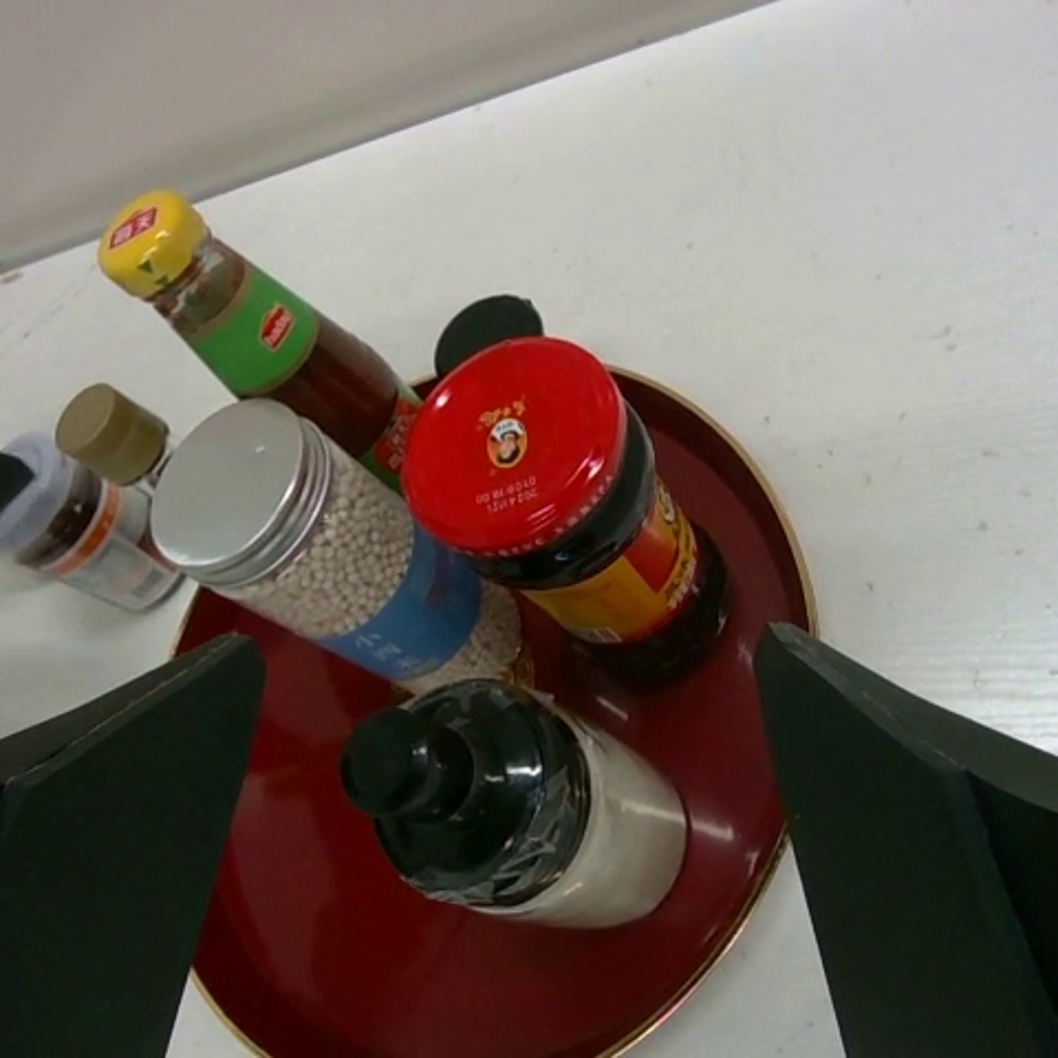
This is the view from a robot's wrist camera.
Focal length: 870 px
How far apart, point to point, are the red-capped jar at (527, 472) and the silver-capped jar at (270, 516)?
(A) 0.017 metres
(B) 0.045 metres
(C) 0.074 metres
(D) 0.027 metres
(C) 0.074 metres
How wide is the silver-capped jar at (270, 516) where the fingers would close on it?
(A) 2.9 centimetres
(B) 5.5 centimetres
(B) 5.5 centimetres
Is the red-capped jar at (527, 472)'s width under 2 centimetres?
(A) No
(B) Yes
(A) No
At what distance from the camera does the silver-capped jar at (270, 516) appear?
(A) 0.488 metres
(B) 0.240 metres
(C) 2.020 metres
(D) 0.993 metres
(B) 0.240 metres
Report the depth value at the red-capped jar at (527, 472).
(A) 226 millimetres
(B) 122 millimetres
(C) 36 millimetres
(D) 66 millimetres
(A) 226 millimetres
